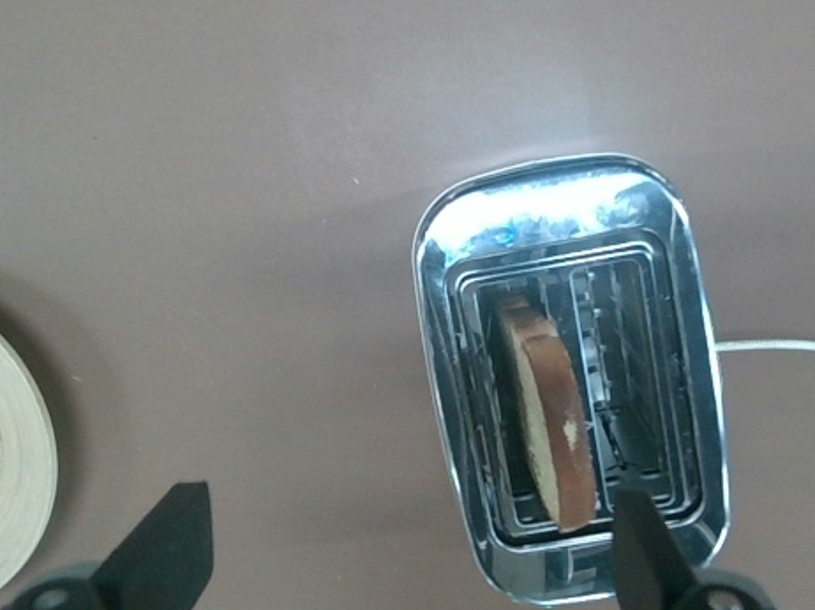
gripper to the bread at pixel (556, 438): go left or go right? right
How far does the arm still need to advance before the fingertips are even with the bread at pixel (556, 438), in cm? Number only. 15.4
